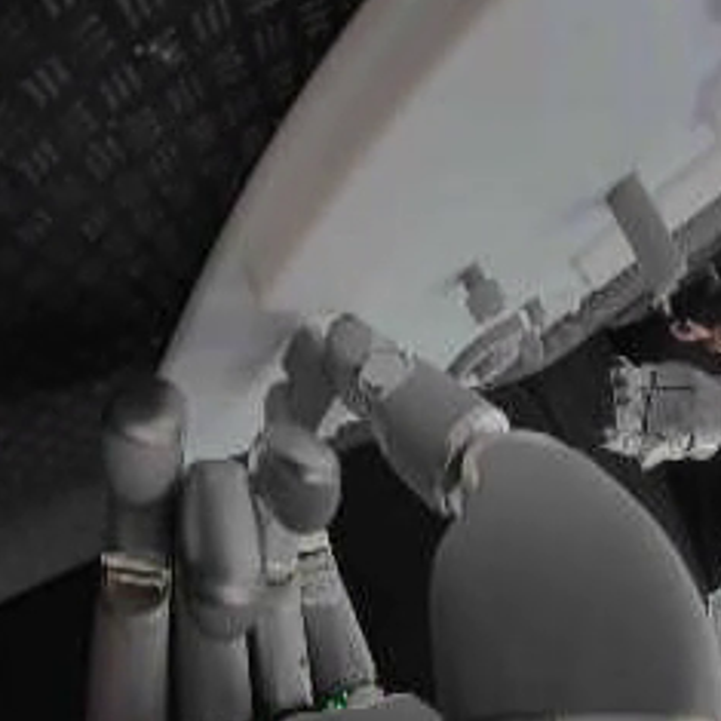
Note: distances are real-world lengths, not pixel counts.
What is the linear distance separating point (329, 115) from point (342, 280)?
1.37 inches

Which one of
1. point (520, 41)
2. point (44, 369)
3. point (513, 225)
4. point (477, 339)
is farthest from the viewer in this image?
point (477, 339)

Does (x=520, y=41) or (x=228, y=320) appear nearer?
(x=520, y=41)

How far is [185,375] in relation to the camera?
12.5cm

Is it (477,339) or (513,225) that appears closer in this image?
(513,225)

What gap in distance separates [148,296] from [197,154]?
3.5cm

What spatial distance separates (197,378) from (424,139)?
9.2 cm

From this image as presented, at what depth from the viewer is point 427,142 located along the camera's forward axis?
7.7cm

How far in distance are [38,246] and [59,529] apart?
0.446ft

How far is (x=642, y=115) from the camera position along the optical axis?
4.29 inches

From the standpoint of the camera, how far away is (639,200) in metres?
0.134

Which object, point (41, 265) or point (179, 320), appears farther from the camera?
point (179, 320)

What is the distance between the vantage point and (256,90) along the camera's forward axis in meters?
0.073

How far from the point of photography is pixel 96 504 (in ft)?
0.525

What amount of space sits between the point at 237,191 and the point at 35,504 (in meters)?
0.126

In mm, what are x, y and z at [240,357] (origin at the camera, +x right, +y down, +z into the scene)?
(-40, -2, 136)

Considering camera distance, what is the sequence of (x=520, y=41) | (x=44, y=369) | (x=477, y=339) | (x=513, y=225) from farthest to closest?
(x=477, y=339), (x=513, y=225), (x=44, y=369), (x=520, y=41)

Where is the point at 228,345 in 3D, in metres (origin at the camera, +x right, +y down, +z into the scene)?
(-0.041, -0.005, 0.126)

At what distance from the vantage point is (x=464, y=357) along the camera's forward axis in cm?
28.9

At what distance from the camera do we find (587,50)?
0.074 meters

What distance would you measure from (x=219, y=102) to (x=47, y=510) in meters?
0.146

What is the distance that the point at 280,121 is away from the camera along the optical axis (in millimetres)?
82

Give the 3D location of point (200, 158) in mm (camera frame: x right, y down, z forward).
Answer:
(-32, -34, 78)
